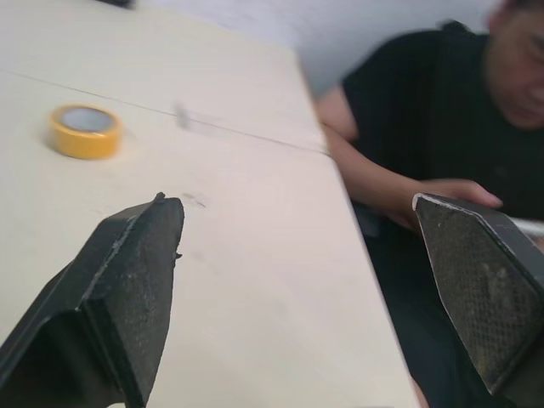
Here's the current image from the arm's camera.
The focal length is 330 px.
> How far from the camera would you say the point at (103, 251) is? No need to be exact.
Approximately 6 cm.
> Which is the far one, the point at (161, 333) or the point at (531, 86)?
The point at (531, 86).
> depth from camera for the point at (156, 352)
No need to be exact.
About 8 cm.
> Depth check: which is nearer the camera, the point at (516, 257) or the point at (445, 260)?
Closer: the point at (516, 257)
